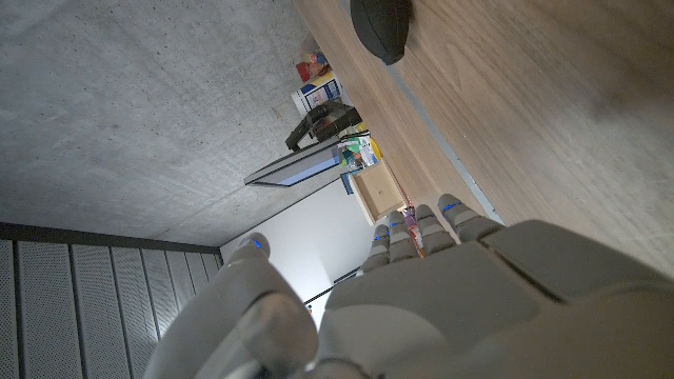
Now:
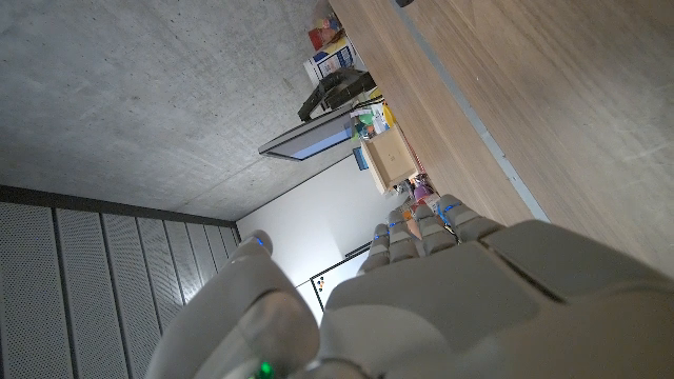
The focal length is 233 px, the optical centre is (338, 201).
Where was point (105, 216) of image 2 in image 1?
[75, 246]
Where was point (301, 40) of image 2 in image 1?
[289, 72]
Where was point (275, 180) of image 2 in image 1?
[261, 205]
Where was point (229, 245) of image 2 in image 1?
[211, 270]
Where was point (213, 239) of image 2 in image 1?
[194, 266]
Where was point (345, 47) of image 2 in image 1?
[332, 81]
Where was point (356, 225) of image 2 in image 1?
[344, 249]
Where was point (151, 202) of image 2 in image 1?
[127, 230]
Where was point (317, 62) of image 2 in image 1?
[305, 94]
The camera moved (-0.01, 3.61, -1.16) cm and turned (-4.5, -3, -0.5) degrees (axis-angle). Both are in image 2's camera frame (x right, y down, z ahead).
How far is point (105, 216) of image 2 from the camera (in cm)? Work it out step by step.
Match in image 1: (75, 246)
Lens distortion: small
Without the rotation = (75, 246) rotated by (4.5, 3, 0.5) degrees = (104, 223)
Disparity in y = 223 − 216 = 7 px, too small to triangulate
Depth ≈ 141.1 cm
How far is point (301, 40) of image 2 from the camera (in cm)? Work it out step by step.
Match in image 1: (289, 72)
Lens distortion: small, but non-square pixels can throw off triangulation
Depth ≈ 110.3 cm
